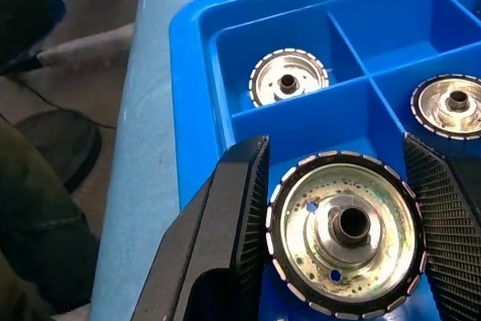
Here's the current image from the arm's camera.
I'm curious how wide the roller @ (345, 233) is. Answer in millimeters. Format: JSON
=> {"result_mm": 36}
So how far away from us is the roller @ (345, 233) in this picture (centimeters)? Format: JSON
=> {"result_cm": 9.0}
